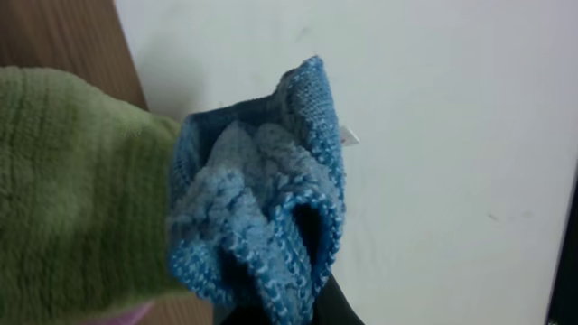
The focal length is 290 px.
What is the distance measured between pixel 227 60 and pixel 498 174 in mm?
270

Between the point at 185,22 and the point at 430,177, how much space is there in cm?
26.2

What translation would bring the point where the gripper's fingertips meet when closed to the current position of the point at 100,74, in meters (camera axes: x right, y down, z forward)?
(-0.134, -0.097, 0.111)

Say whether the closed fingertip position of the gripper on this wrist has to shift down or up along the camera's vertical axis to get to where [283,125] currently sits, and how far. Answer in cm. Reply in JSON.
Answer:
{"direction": "up", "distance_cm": 4.5}

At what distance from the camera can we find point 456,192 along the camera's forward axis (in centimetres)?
28.1

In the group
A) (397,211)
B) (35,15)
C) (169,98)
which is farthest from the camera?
(397,211)

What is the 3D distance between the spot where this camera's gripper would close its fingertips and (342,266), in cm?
25.4

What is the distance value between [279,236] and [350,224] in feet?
0.830

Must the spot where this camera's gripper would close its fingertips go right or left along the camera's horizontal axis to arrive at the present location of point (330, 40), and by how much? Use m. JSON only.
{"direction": "right", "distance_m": 0.034}

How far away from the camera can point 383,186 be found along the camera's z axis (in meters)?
0.287

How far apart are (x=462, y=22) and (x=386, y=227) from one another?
196 millimetres

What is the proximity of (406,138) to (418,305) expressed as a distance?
0.661 ft

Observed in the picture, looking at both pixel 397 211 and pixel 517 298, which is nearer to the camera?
pixel 397 211

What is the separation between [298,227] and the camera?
0.239ft

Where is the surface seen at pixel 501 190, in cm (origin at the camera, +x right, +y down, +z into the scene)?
(19.9, 2.5, 27.5)

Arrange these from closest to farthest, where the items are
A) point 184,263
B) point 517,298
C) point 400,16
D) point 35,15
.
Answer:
1. point 184,263
2. point 35,15
3. point 400,16
4. point 517,298

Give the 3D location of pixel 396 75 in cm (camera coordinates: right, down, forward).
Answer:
(8.9, -7.5, 24.9)

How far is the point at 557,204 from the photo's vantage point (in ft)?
0.905

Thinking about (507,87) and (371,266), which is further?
(371,266)

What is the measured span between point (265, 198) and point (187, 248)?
0.021 m

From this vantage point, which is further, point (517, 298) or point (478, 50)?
point (517, 298)

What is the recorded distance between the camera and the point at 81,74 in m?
0.191

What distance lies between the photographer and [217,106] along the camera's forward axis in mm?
277

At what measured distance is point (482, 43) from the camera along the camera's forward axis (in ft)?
0.757

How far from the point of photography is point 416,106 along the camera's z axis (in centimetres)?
25.7

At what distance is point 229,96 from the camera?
0.273 meters

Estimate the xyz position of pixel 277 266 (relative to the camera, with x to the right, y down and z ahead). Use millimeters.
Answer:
(-3, 23, 65)
